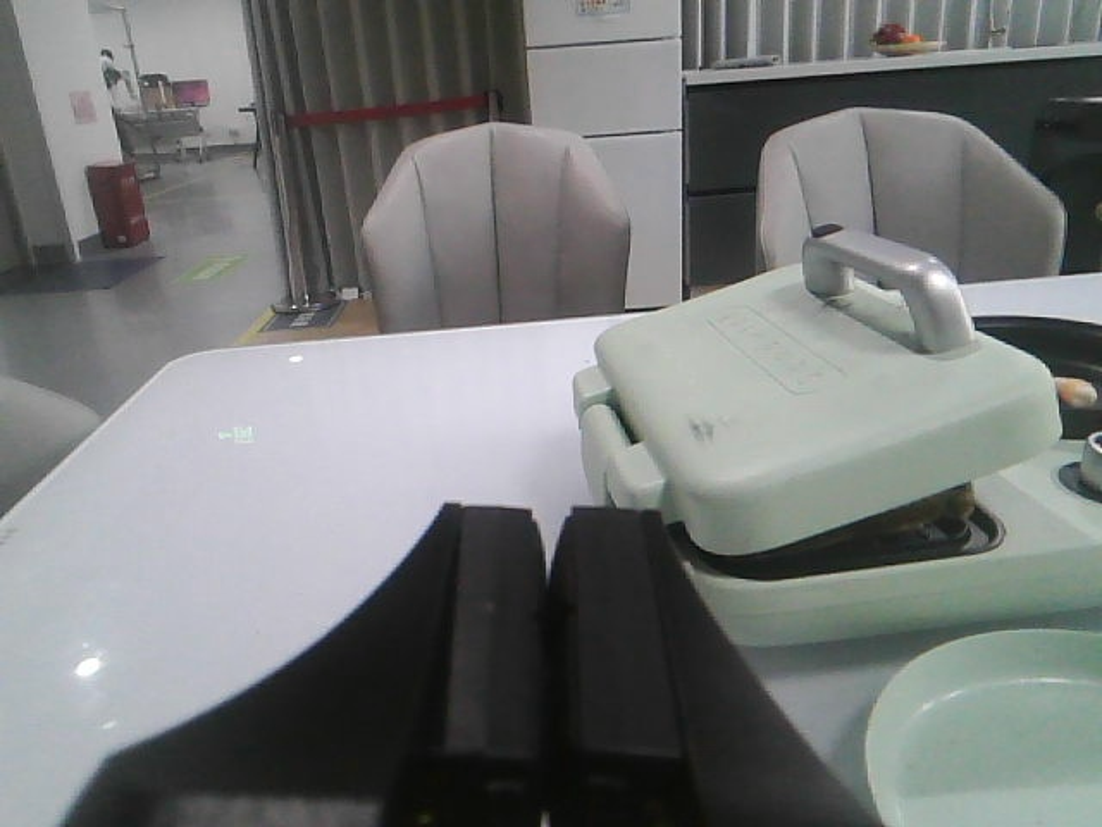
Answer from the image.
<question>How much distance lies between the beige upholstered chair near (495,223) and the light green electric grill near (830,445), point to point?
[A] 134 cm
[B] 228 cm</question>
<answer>A</answer>
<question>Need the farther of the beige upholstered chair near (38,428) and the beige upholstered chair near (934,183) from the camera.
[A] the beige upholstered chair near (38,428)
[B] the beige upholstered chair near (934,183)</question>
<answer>B</answer>
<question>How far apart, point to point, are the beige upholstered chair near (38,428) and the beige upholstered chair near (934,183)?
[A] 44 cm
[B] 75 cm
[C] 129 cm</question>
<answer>C</answer>
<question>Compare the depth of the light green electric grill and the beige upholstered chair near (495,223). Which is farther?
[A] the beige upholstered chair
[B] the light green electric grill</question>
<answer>A</answer>
